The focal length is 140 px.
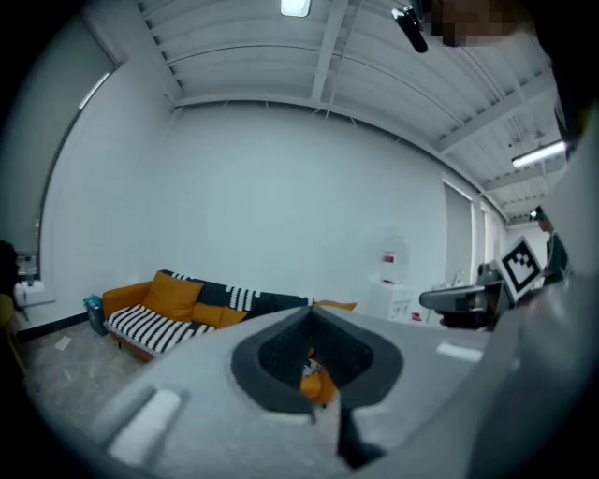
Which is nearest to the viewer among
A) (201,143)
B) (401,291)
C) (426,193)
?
(401,291)

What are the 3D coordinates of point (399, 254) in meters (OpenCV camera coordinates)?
(0.946, 0.162, 1.261)

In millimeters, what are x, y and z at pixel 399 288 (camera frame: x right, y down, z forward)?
(914, 484, 1180)

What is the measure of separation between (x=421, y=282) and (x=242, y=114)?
3.294 m

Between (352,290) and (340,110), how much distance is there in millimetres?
2078

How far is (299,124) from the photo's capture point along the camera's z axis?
151.2 cm

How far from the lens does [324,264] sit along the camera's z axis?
1.394 m

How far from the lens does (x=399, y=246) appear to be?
1.273 metres

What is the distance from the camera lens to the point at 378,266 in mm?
1471

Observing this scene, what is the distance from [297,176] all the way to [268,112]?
1093mm

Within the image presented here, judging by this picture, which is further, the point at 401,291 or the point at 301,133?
the point at 301,133

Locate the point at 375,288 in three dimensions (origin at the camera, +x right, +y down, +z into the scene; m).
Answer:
(0.762, 0.536, 1.379)

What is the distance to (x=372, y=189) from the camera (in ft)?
5.071

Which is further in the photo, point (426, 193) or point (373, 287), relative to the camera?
point (426, 193)

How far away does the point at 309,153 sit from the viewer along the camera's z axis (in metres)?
1.487

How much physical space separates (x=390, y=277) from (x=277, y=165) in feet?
5.518

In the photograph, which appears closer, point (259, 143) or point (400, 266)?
point (400, 266)

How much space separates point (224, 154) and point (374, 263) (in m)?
2.121

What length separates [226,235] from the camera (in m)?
1.297

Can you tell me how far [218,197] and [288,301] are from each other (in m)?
1.271

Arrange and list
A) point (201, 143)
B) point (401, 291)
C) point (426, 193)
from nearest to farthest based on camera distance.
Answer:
point (401, 291)
point (201, 143)
point (426, 193)

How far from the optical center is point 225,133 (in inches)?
54.64

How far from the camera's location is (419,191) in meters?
1.662
